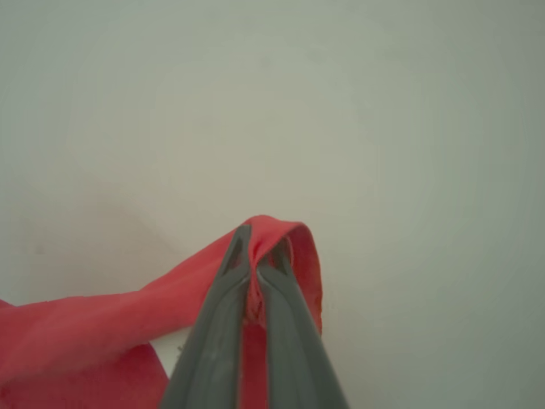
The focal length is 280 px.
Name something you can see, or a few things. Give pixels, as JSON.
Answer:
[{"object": "red-and-white garment", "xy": [43, 336]}]

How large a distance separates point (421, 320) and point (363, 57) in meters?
0.25

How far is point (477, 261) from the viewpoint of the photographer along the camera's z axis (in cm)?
24.9

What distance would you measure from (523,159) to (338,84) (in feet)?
0.54

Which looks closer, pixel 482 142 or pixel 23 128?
pixel 482 142

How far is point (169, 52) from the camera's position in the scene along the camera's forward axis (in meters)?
0.32

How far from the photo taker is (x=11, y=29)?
0.34 m

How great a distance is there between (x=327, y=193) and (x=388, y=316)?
139mm

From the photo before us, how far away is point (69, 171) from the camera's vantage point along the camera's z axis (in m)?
0.33

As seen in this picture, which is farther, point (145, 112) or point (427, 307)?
point (145, 112)

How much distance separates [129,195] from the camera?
12.43 inches

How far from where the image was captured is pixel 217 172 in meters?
0.29

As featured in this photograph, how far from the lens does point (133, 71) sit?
331 millimetres

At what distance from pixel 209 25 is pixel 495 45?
0.26 m

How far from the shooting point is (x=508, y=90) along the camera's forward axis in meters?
0.23

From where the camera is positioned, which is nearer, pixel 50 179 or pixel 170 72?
pixel 170 72

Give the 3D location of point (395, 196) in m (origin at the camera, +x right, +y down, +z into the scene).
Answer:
(0.112, -0.007, 0.256)

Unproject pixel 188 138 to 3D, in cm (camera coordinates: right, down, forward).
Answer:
(-8.8, -6.8, 29.1)
